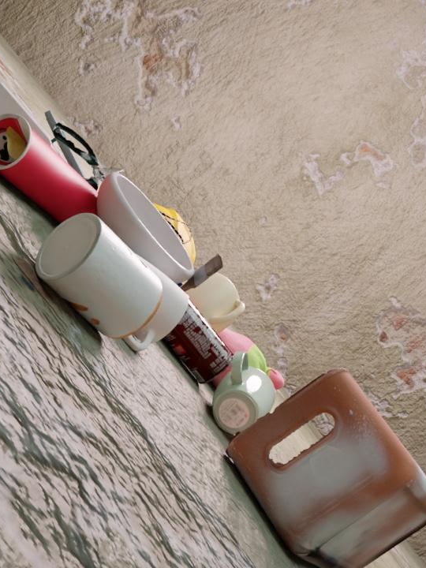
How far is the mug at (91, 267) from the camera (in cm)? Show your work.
Endpoints: (51, 232), (149, 319)
Real span ~ 13.0 cm
Apparent span = sqrt((149 - 51)**2 + (319 - 232)**2) = 131 px
Focal length ~ 720 px
Depth = focal length * real span / apparent span = 720 * 13.0 / 131 = 71.5 cm
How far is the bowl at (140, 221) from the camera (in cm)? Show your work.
Endpoints: (101, 183), (192, 275)
Real span ~ 17.5 cm
Apparent span = sqrt((192 - 101)**2 + (275 - 183)**2) = 129 px
Depth = focal length * real span / apparent span = 720 * 17.5 / 129 = 97.7 cm
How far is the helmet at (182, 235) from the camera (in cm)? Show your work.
Endpoints: (154, 203), (194, 264)
Real span ~ 14.8 cm
Apparent span = sqrt((194 - 154)**2 + (264 - 203)**2) = 73 px
Depth = focal length * real span / apparent span = 720 * 14.8 / 73 = 146.0 cm
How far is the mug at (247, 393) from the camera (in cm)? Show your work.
Endpoints: (216, 423), (269, 376)
Real span ~ 9.9 cm
Apparent span = sqrt((269 - 216)**2 + (423 - 376)**2) = 71 px
Depth = focal length * real span / apparent span = 720 * 9.9 / 71 = 100.4 cm
